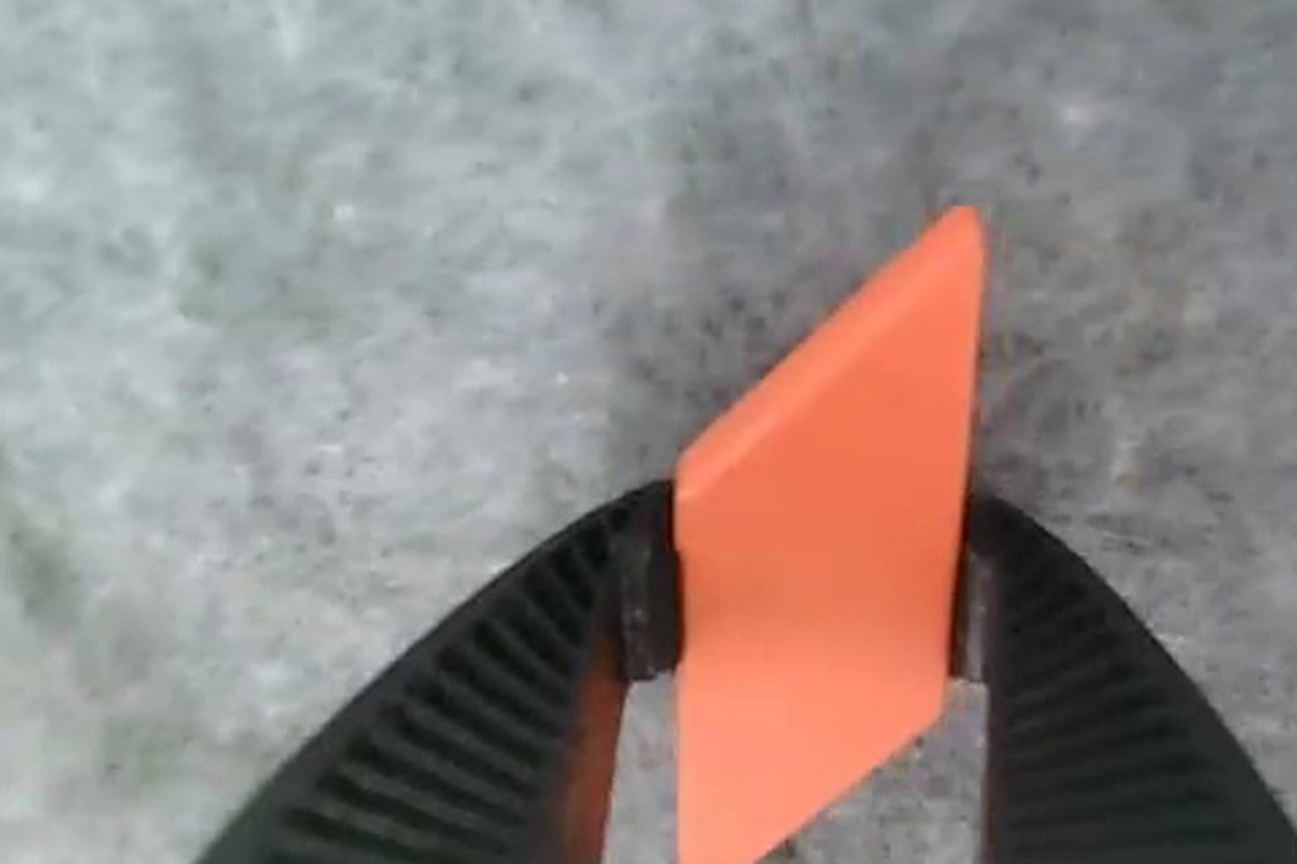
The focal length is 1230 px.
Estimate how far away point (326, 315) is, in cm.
11.7
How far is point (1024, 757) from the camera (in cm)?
9.0
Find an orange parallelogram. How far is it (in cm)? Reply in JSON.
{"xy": [824, 491], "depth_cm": 11.3}
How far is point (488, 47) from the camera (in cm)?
10.8
